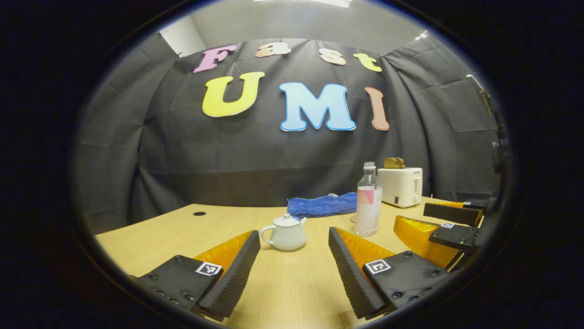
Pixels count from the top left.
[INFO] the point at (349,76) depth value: 68.4 centimeters
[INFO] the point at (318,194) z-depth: 68.4 centimeters
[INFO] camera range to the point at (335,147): 67.7 centimeters
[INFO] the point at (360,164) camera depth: 68.9 centimeters
